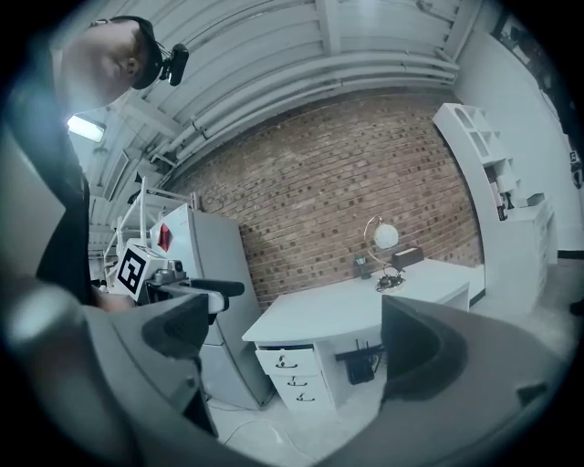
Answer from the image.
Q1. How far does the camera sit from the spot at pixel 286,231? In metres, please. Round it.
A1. Roughly 1.14 m

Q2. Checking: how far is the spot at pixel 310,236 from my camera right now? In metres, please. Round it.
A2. Roughly 1.10 m

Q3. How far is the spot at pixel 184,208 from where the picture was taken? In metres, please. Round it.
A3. Roughly 0.66 m

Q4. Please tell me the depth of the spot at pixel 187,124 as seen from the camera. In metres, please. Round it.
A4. Roughly 1.17 m

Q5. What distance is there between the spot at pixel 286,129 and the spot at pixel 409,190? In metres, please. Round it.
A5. Roughly 1.25 m

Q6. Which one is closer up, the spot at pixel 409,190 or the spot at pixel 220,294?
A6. The spot at pixel 220,294

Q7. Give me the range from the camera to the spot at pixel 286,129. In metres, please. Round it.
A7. Roughly 1.18 m

